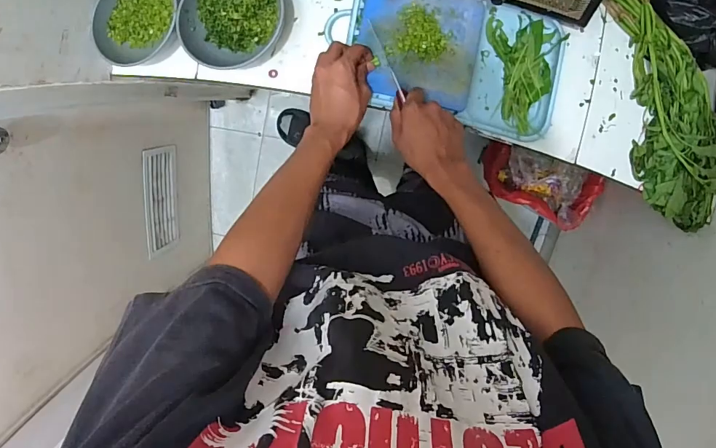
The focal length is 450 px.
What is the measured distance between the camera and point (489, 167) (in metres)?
1.184

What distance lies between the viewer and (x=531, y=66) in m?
0.587

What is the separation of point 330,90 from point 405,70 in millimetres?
138

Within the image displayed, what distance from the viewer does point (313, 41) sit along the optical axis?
24.94 inches

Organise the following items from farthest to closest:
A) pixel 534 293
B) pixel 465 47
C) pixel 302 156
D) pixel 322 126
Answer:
pixel 465 47, pixel 322 126, pixel 302 156, pixel 534 293

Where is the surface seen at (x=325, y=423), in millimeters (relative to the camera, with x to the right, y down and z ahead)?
(-18, 117, 245)

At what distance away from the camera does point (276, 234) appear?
16.17 inches

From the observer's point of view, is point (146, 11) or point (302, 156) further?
point (146, 11)

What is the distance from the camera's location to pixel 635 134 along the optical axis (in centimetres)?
60.9

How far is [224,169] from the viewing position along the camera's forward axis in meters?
1.588

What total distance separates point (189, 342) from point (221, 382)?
0.133 ft

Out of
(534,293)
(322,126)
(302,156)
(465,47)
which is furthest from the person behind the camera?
(465,47)

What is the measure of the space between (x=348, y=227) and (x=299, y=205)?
0.157 m

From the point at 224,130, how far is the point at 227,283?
130.3cm

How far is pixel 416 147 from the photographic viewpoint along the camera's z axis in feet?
1.814

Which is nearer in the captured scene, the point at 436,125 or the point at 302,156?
the point at 302,156

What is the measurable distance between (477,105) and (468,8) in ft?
0.476

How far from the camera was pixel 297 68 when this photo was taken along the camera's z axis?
64.6cm

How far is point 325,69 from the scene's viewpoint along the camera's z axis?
0.544 metres

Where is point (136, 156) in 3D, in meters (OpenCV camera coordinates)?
(-0.577, -0.197, 1.081)

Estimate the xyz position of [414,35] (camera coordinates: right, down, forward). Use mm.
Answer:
(82, -265, 585)

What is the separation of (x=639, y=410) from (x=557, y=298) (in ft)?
0.449

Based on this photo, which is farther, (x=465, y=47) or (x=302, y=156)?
(x=465, y=47)
